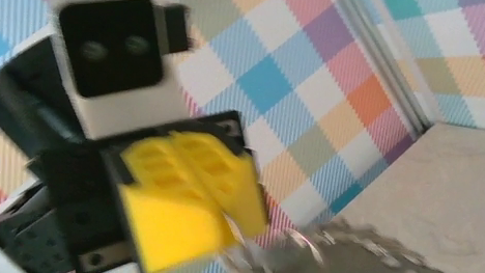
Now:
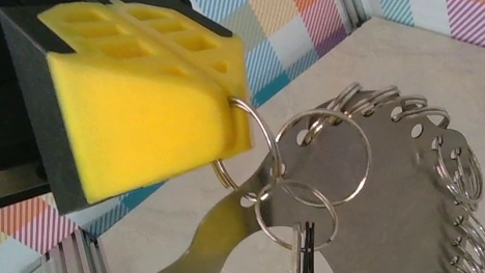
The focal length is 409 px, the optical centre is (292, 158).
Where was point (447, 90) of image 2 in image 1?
out of view
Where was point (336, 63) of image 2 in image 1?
[403, 170]
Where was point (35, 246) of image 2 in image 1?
out of view
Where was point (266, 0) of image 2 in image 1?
[333, 120]
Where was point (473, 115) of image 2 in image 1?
out of view
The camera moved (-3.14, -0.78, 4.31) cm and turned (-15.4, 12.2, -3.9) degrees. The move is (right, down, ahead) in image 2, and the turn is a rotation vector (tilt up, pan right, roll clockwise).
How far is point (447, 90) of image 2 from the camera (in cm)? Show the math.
Same point in image 1: out of view, so can't triangulate
Depth by eye ≈ 63.4 cm
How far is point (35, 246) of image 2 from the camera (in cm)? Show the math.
Same point in image 1: out of view, so can't triangulate
Depth by eye ≈ 76.0 cm
